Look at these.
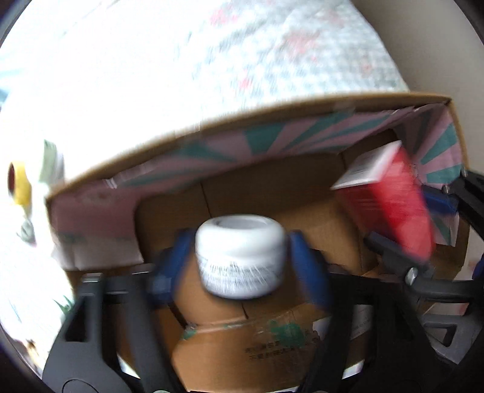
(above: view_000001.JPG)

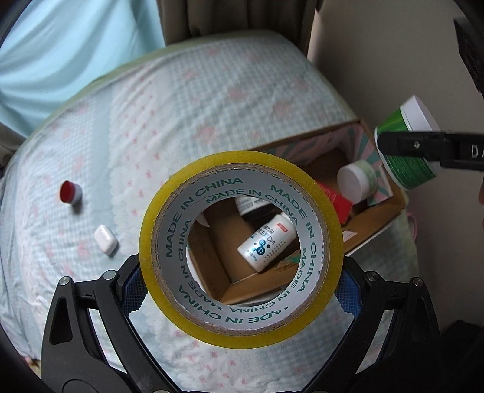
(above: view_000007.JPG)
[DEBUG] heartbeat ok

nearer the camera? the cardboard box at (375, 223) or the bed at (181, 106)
the cardboard box
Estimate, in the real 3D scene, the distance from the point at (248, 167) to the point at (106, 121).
0.456 m
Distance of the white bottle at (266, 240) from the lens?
0.241 m
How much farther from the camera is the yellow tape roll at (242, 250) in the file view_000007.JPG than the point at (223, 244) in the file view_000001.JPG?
0.153 m
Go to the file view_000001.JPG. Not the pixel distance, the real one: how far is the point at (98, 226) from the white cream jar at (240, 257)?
0.102 m
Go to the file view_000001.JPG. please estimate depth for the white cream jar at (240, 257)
0.086 m
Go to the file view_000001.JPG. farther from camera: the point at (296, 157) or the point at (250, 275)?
the point at (296, 157)
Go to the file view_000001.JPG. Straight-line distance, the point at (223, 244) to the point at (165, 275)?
0.033 m
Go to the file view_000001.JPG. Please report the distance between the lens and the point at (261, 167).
0.160 m
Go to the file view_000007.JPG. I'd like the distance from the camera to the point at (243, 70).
0.388 m
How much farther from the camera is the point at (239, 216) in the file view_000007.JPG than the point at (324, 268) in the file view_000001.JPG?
0.215 m
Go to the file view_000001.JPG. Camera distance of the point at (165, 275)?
0.076 m
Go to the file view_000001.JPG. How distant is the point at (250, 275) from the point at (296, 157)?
0.114 m
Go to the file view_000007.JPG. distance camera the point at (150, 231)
0.081 m
